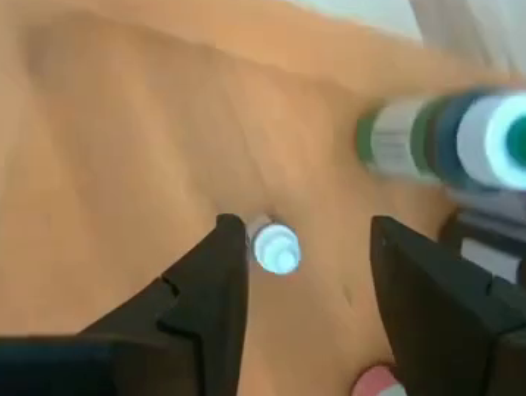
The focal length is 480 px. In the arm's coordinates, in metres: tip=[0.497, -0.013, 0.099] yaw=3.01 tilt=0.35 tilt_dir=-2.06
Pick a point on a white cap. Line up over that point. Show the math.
White cap: at (275, 249)
Going straight down, the gripper lands at: (257, 185)
Offset right in the image: about 0.003 m
Offset up in the image: about -0.021 m
Image right, in the arm's axes = (cos(yaw), sin(yaw)) = (cos(3.01), sin(3.01)) = (-0.991, 0.131)
Image up, in the arm's axes = (-sin(yaw), cos(yaw)) = (-0.131, -0.991)
Move = offset right * image right + offset up * image up = 0.003 * (-0.991, 0.131) + (-0.021) * (-0.131, -0.991) = (0.000, 0.021) m
Target = tip + move = (0.497, -0.013) + (0.000, 0.021) = (0.497, 0.008) m
Length of the move = sqrt(0.000^2 + 0.021^2) = 0.021 m
Lined up to begin with (within 0.02 m)? 0.021 >= 0.02, so no
